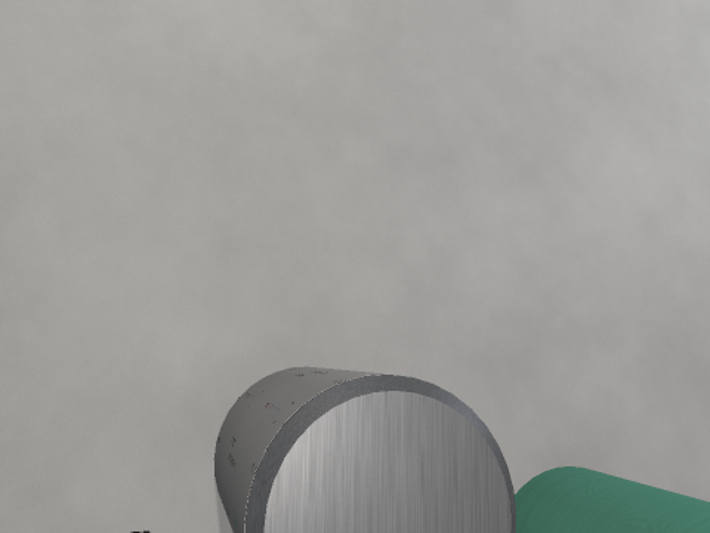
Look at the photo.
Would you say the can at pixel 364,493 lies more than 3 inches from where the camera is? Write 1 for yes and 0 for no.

1

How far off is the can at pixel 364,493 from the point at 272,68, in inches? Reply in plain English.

Just about 7.8 inches.

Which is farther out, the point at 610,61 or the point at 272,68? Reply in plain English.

The farther one is the point at 610,61.

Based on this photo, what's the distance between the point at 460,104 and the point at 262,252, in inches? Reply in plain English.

Estimated: 5.0 inches.

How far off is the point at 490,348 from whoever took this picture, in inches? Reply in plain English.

It's roughly 11.5 inches from the lens.

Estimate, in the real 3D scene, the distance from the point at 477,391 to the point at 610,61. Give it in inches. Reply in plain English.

Somewhere around 7.7 inches.

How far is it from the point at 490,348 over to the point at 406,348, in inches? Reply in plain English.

About 1.7 inches, straight-line.

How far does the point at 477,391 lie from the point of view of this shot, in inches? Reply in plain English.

That's 11.3 inches.

